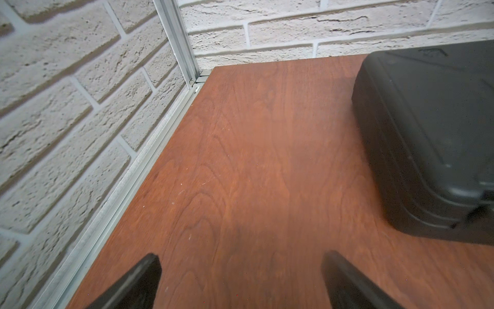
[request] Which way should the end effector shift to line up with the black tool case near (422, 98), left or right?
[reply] Easy: right.
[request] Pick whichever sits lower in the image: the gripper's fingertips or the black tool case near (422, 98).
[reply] In the image, the gripper's fingertips appear lower than the black tool case near (422, 98).
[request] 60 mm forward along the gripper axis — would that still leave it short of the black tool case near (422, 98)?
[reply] Yes
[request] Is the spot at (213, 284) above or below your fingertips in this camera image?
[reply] The spot at (213, 284) appears below the fingertips in the camera image.
